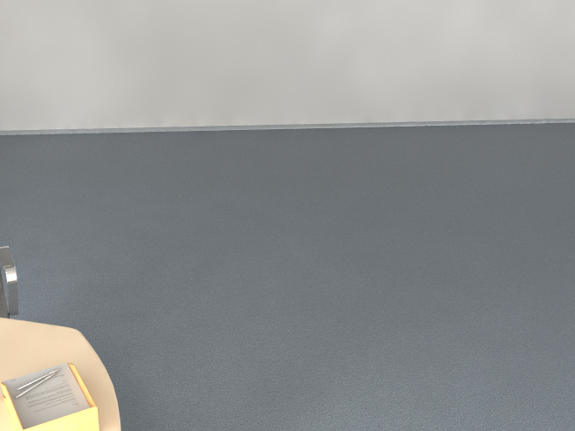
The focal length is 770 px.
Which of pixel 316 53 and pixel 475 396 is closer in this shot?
pixel 475 396

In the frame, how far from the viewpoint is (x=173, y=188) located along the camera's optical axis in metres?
5.67

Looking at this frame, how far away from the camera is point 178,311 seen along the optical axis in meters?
4.30

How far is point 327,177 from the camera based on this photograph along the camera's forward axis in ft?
19.6

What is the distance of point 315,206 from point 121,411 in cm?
238

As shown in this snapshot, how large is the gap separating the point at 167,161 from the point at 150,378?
262 centimetres

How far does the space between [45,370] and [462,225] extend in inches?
136

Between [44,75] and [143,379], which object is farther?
[44,75]

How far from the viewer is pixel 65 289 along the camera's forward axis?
4.44 meters

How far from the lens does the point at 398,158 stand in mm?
6356

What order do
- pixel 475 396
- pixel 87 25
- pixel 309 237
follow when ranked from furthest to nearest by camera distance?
pixel 87 25 → pixel 309 237 → pixel 475 396

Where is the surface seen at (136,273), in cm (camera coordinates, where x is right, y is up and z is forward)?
(-90, -35, 463)

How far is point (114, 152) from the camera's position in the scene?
6.22 meters

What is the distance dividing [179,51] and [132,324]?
294cm

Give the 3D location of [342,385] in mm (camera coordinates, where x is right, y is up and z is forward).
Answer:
(270, -833, 3805)

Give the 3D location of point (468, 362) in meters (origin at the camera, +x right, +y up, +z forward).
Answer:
(0.93, -0.76, 4.01)

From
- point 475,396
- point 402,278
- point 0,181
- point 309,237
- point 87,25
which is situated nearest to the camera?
point 475,396

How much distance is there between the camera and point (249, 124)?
679 cm

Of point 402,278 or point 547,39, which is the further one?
point 547,39

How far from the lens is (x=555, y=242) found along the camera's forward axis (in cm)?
519

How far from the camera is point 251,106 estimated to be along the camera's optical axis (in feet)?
22.0

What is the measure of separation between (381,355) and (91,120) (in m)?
3.64

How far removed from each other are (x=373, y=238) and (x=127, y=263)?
1602 millimetres
